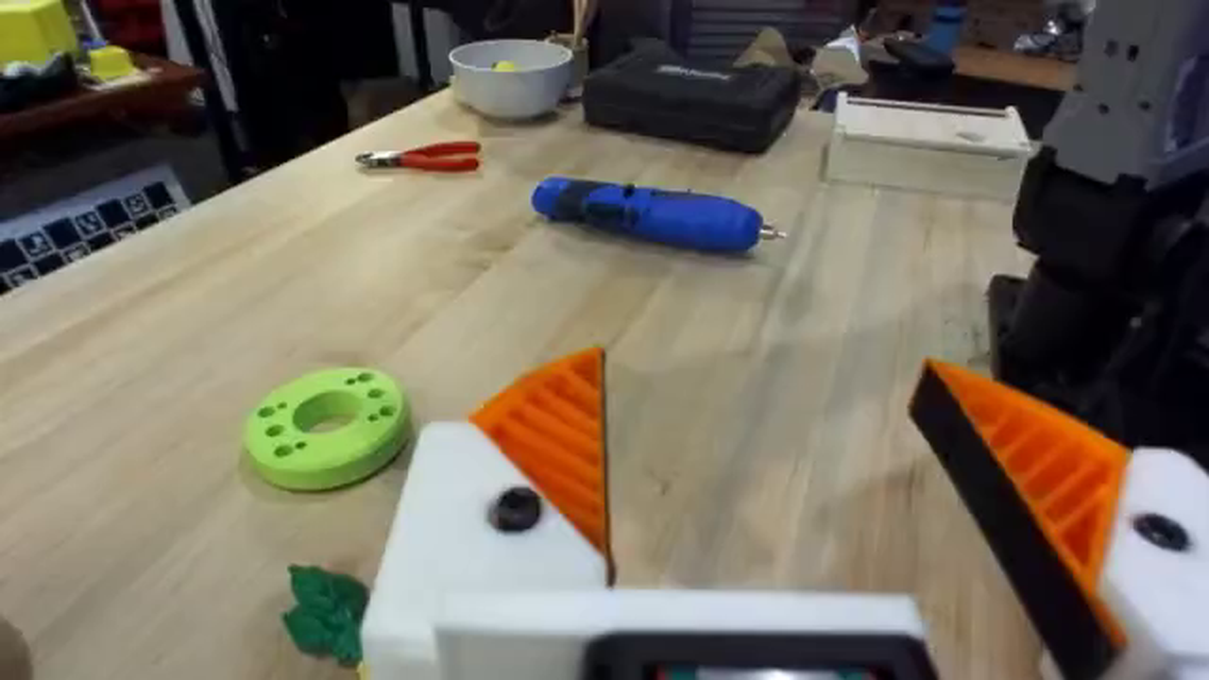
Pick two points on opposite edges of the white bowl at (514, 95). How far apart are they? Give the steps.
True span ~ 13.9 cm
Edges: (454, 79), (569, 79)
Span in the image = 569 - 454 = 115 px
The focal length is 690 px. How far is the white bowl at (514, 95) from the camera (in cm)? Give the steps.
Distance from the camera = focal length * true span / span in the image = 690 * 13.9 / 115 = 83.4 cm
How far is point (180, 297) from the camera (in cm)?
52.8
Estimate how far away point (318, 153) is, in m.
0.771
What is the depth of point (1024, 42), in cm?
174.0
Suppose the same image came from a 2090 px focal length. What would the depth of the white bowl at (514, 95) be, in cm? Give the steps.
Distance from the camera = focal length * true span / span in the image = 2090 * 13.9 / 115 = 252.6 cm
